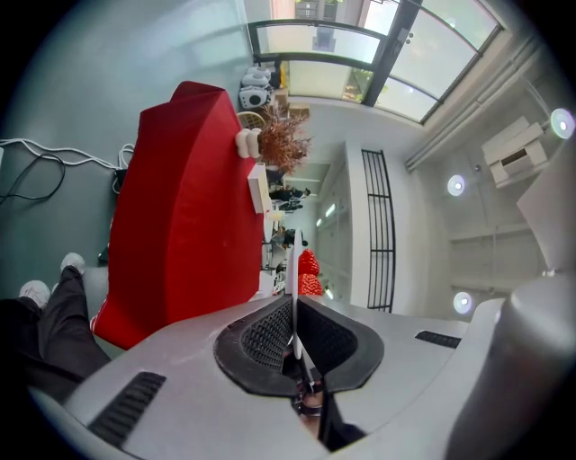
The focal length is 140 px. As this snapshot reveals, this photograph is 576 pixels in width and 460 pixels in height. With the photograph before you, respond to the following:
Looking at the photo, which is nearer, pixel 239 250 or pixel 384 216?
pixel 239 250

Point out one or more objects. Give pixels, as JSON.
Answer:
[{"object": "strawberries", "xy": [308, 271]}]

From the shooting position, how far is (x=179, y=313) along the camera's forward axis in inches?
7.85

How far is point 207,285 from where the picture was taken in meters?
0.303

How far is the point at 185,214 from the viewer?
0.760 ft

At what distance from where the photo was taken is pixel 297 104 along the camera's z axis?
2.346 m

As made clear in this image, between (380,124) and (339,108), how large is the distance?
1.204 meters

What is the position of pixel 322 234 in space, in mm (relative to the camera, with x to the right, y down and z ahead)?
(1528, 274, 6389)

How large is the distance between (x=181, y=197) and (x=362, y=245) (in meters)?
3.488

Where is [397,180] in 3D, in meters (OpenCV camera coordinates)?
(3.315, -1.533, 3.466)

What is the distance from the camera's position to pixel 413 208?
3.314m

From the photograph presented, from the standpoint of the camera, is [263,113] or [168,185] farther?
[263,113]

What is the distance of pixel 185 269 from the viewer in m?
0.232

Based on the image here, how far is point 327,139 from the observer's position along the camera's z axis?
3530mm

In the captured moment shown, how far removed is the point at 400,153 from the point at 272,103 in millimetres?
4209

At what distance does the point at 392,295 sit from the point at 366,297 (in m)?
0.925

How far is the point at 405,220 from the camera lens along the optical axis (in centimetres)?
327.7

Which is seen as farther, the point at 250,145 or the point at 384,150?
the point at 384,150
